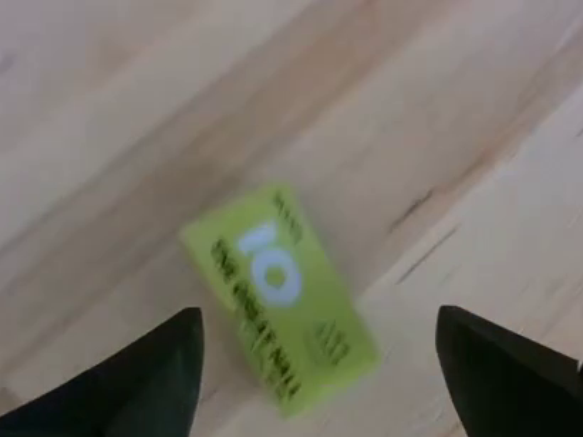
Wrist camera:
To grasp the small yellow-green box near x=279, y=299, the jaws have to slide left.
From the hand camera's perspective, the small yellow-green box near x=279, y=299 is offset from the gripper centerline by 0.6 cm up.
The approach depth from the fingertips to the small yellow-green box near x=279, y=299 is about 0.6 cm.
